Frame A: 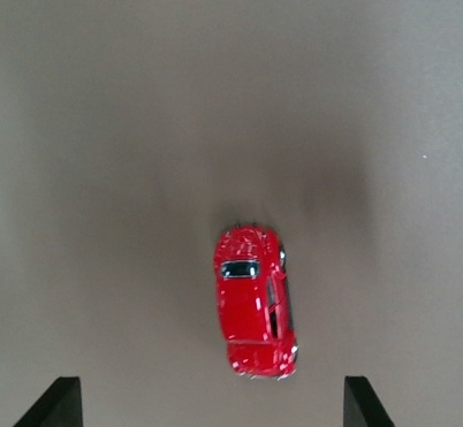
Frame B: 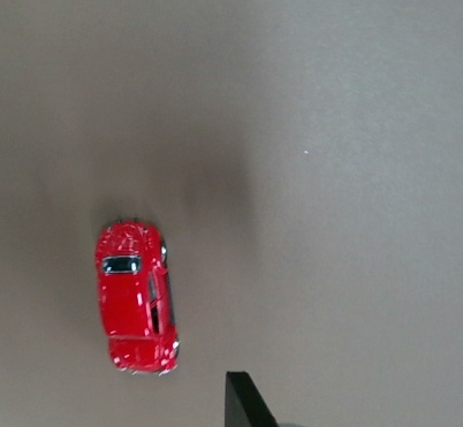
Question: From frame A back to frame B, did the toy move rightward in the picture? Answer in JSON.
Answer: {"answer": "no"}

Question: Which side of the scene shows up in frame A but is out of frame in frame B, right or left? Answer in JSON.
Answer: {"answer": "left"}

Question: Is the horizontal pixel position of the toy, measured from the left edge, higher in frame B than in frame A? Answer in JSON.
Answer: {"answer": "no"}

